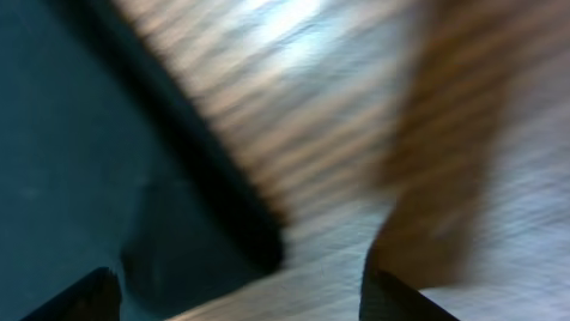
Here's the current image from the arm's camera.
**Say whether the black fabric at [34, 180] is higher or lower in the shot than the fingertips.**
In the shot, the black fabric at [34, 180] appears higher than the fingertips.

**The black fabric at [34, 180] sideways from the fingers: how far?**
I'd say 6.7 cm to the left.

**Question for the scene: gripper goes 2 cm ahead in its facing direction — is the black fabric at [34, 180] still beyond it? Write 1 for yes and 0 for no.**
1

